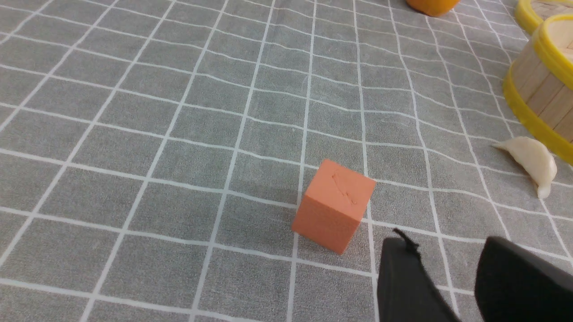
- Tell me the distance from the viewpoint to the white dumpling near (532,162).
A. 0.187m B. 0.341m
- B
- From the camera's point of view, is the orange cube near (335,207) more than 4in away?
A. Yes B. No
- A
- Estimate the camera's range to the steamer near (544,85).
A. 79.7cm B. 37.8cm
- B
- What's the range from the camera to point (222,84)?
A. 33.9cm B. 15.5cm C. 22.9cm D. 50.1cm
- A
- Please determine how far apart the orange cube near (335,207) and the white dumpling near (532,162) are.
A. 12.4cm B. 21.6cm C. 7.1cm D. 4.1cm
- B
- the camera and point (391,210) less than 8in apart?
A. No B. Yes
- A
